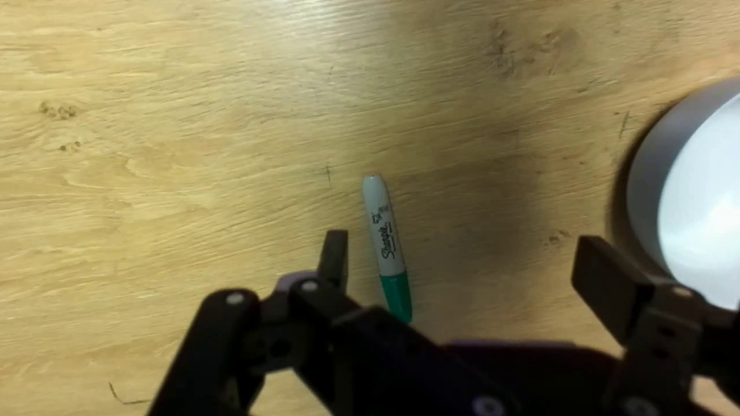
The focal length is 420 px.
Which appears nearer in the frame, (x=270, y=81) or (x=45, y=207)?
(x=270, y=81)

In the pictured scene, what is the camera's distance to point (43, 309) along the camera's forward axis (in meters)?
0.36

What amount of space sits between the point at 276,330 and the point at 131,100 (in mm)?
278

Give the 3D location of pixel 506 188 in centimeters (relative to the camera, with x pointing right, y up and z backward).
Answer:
(11.1, 1.7, -35.2)

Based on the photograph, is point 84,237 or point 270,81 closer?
point 270,81

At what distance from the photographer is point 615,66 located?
1.066 feet

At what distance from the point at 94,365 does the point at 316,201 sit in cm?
25.6

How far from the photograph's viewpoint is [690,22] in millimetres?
318

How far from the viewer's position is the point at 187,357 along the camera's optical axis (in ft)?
0.29

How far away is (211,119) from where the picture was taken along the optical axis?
1.058ft

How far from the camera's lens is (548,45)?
31.8 centimetres

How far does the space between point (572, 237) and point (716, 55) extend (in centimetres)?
17.4

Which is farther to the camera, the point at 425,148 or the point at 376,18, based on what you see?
the point at 425,148

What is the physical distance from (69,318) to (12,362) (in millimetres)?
73

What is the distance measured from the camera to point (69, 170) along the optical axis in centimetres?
32.9

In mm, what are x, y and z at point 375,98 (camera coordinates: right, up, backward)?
(2, 84, -323)

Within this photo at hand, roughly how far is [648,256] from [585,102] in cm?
15.5

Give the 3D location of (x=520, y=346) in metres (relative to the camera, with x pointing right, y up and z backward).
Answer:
(0.034, -0.032, -0.098)

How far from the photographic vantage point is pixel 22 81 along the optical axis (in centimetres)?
30.8

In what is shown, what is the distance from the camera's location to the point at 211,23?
0.991 ft

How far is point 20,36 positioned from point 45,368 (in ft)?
0.93
